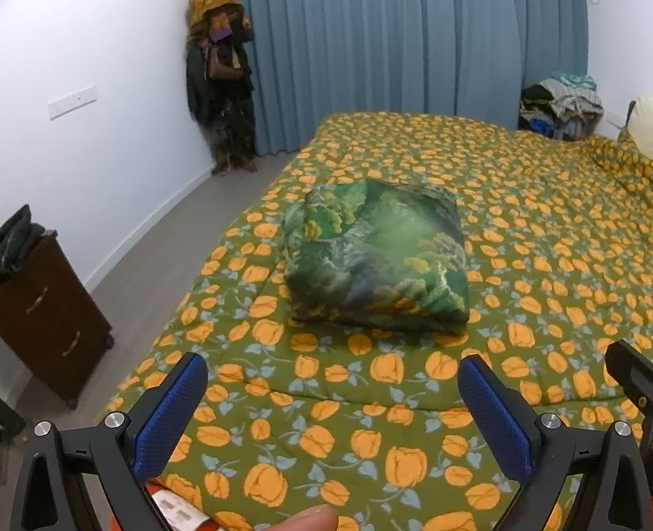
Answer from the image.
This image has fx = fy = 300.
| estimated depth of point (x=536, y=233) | 57.3 centimeters. |
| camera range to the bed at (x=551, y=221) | 62.0 centimeters. |
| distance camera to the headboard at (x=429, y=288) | Not visible. |
